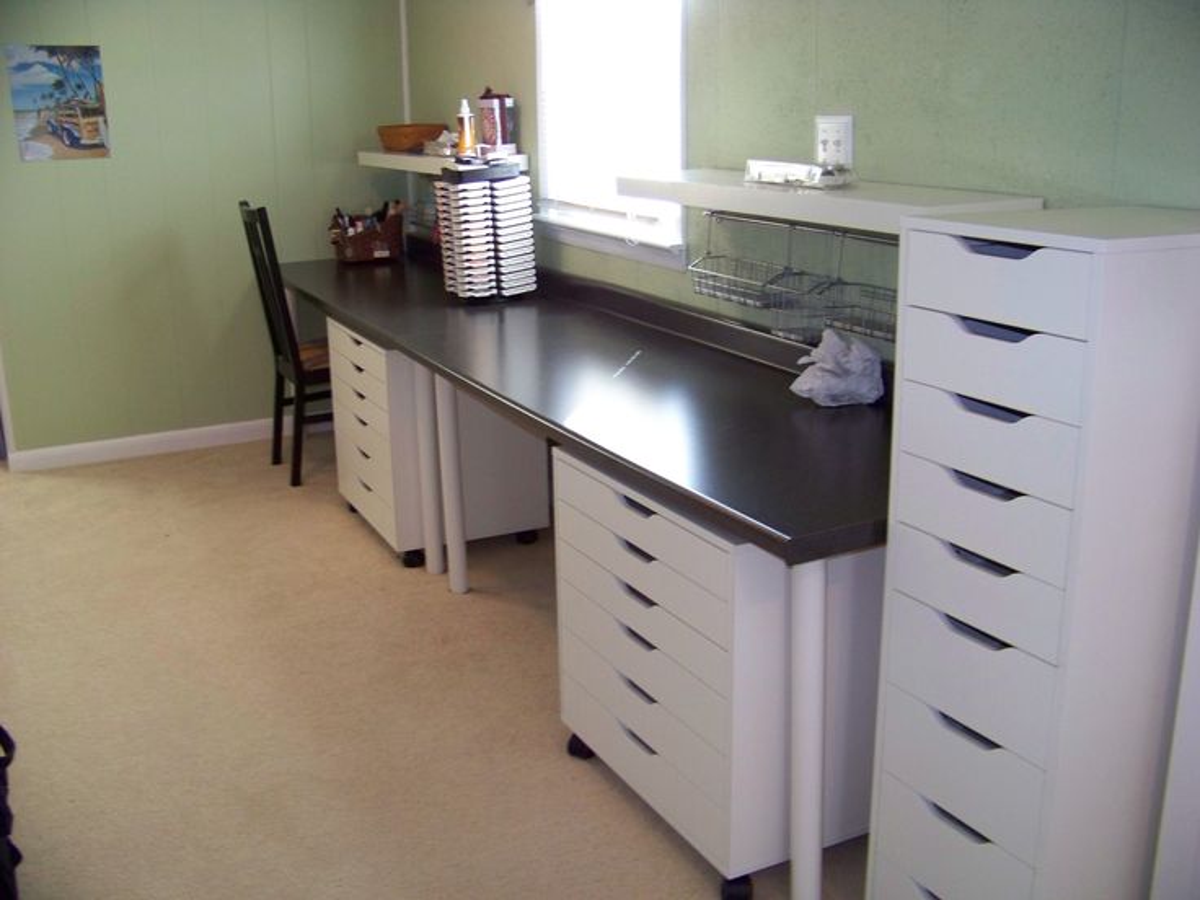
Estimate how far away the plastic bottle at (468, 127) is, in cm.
419.5
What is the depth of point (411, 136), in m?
4.828
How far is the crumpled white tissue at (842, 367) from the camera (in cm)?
254.9
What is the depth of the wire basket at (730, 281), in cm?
307.7
